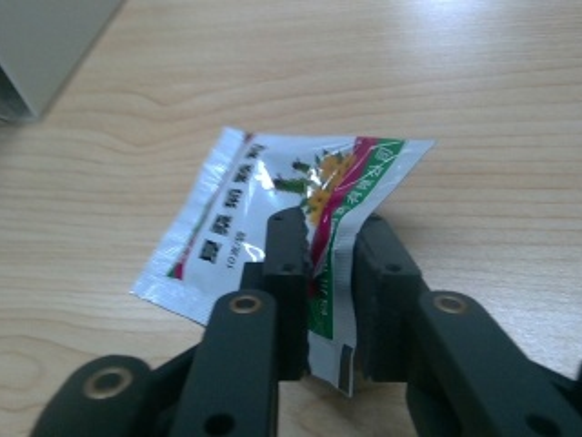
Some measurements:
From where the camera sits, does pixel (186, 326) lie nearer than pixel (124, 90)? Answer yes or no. Yes.
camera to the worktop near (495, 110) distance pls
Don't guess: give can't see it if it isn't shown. ~14.6 centimeters.
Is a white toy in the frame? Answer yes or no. No.
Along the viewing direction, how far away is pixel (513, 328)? ~10.7 centimeters.
